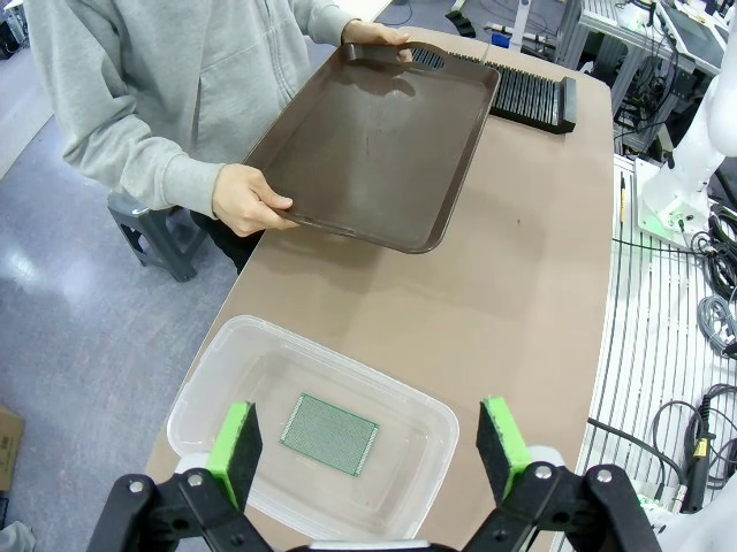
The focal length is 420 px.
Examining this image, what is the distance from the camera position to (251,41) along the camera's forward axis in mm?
559

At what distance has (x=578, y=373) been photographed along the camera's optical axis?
574mm

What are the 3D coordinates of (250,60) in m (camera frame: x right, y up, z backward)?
(-0.187, 0.350, -0.575)

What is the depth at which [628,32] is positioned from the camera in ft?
4.26

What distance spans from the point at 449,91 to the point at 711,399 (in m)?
0.82

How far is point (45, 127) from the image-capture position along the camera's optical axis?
2.13 m

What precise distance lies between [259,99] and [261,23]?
0.435 feet

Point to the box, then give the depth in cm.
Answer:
(206, 391), 50.3 cm

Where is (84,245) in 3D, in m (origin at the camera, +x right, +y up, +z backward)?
(-1.392, 0.177, -1.701)

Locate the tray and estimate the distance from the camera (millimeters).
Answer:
(380, 137), 584 millimeters

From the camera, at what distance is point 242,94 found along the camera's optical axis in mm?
595

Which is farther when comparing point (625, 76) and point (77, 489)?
point (625, 76)

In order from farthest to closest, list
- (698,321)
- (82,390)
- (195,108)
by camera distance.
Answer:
1. (82,390)
2. (698,321)
3. (195,108)

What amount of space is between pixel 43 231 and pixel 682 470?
2.74 metres

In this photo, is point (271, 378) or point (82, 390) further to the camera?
point (82, 390)

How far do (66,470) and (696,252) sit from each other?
7.304 ft

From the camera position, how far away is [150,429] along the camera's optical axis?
1.33 metres

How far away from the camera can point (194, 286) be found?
5.243 ft

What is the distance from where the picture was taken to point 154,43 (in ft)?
1.49
